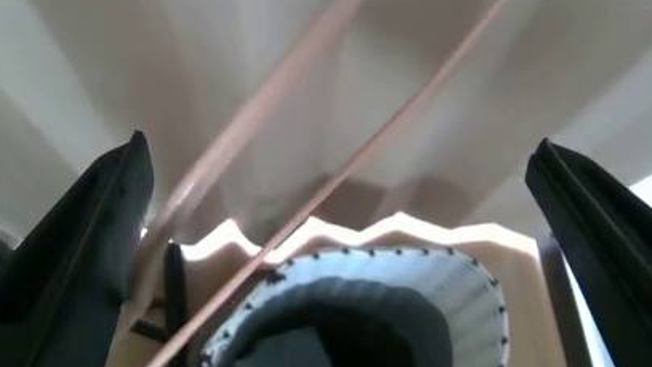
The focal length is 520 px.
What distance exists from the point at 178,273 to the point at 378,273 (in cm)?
44.1

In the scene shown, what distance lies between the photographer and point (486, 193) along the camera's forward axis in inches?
37.40

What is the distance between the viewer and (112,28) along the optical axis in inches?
17.93

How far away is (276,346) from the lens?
38.35 inches

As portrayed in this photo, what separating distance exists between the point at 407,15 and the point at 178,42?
0.223m

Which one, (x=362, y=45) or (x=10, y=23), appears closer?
(x=10, y=23)

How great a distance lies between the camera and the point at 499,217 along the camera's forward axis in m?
1.056

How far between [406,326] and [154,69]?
1.896ft

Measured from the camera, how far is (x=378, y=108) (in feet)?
2.180

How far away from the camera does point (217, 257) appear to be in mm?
1022

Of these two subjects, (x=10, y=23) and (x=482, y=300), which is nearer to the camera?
(x=10, y=23)

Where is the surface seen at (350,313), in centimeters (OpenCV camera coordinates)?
(4.3, 23.3, 94.0)

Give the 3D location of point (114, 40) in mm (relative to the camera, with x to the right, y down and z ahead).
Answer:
(-196, -132, 473)

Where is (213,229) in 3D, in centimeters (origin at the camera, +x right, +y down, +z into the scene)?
(-21.6, 8.9, 99.6)

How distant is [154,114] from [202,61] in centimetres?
12.2

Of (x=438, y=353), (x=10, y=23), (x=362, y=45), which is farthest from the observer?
(x=438, y=353)

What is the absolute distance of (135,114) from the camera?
60.0 centimetres

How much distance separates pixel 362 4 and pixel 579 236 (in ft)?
1.187

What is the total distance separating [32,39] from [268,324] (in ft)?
2.043

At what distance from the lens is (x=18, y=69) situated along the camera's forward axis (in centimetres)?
49.2

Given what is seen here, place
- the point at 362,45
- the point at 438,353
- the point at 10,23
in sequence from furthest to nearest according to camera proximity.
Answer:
the point at 438,353 → the point at 362,45 → the point at 10,23

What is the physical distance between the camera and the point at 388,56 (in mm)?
575
